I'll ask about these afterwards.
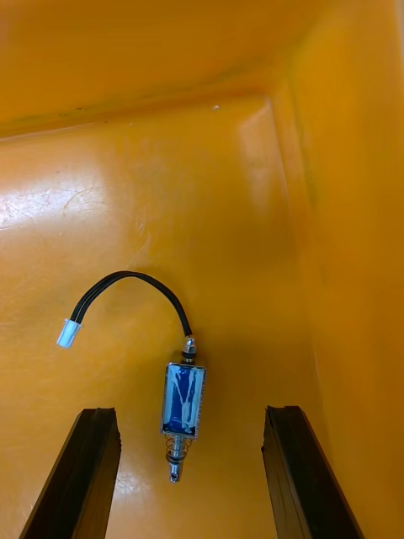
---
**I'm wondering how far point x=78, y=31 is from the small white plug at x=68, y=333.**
8 centimetres.

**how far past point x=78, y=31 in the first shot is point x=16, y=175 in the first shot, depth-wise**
4 centimetres.

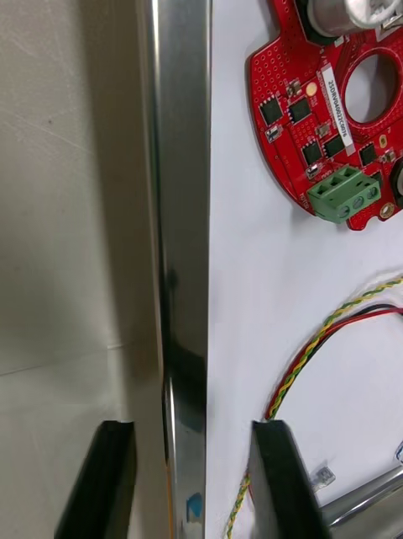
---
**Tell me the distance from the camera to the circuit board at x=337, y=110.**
11 centimetres.

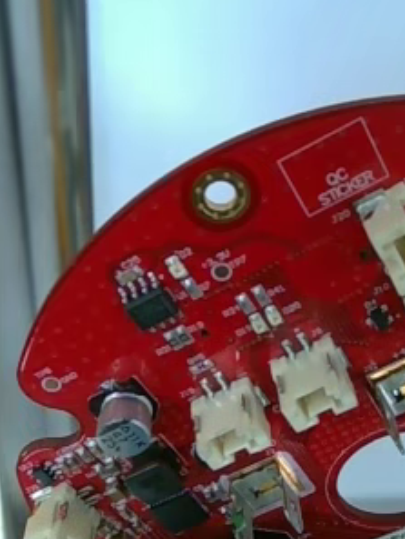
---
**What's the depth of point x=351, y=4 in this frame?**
12 centimetres.

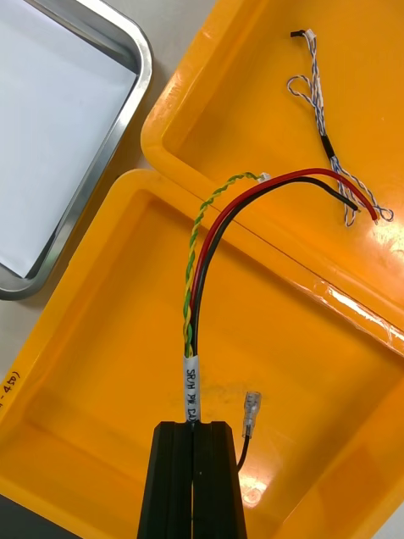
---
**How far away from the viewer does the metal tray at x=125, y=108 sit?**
26 centimetres.

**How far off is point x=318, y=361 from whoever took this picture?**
33 centimetres.

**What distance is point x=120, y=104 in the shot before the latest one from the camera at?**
13 centimetres.

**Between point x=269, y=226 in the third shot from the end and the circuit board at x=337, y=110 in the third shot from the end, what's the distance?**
4 centimetres.

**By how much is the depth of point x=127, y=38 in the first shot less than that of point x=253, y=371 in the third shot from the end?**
5 centimetres.

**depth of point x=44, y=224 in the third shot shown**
14 centimetres.

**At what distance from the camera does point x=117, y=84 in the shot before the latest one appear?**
13 centimetres.

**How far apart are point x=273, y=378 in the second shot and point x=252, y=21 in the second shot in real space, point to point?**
13 centimetres.

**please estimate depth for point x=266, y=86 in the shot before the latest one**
13 centimetres.

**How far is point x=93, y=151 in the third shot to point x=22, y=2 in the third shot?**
3 centimetres.

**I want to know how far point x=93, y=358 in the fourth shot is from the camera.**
33 centimetres.

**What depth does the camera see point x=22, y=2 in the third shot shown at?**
12 centimetres.

